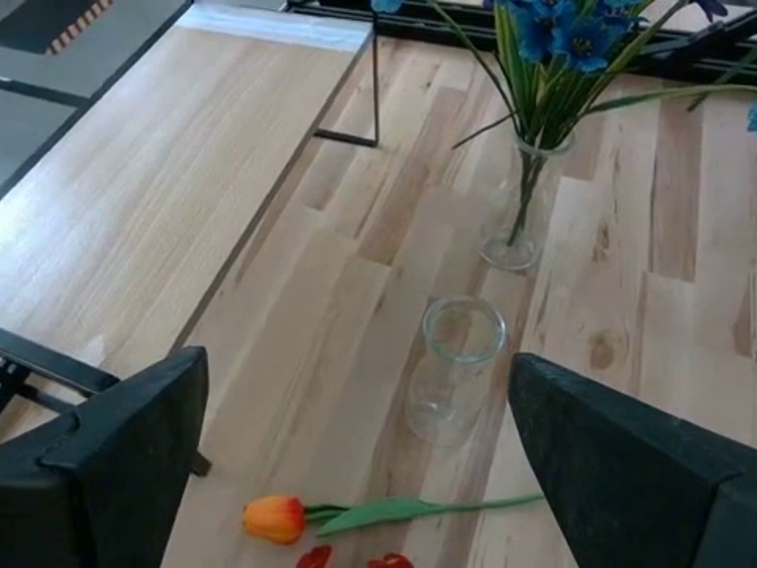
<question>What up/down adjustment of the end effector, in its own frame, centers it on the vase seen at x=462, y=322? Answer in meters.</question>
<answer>Go 0.073 m down.</answer>
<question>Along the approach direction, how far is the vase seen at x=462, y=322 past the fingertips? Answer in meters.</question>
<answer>The vase seen at x=462, y=322: 0.195 m.</answer>
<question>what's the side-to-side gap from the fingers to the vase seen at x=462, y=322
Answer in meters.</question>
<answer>It comes to 0.078 m right.</answer>
